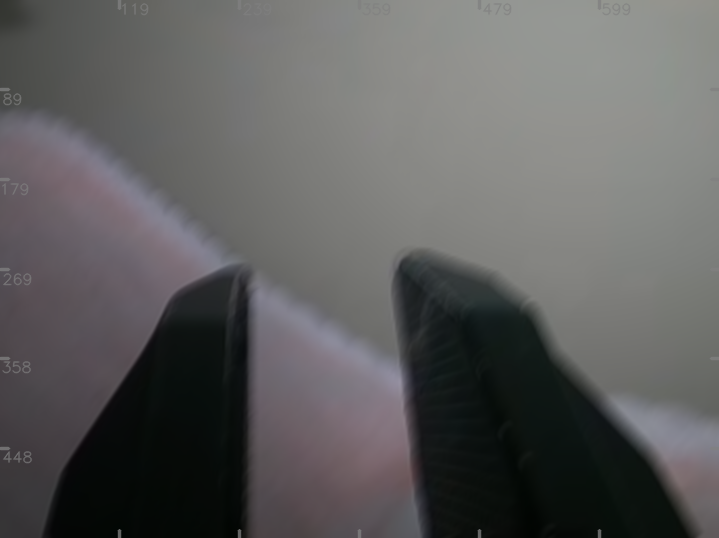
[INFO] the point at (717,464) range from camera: 22.1 centimeters.
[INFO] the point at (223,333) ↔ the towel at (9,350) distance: 16.8 centimeters.
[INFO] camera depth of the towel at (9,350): 22.0 centimeters.
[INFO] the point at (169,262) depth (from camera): 26.4 centimeters.
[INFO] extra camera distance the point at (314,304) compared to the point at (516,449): 19.0 centimeters.
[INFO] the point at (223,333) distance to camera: 7.7 centimeters.
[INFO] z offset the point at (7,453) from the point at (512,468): 13.1 centimeters.
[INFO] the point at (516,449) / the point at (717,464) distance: 17.6 centimeters.
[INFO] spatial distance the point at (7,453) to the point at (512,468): 16.8 centimeters.
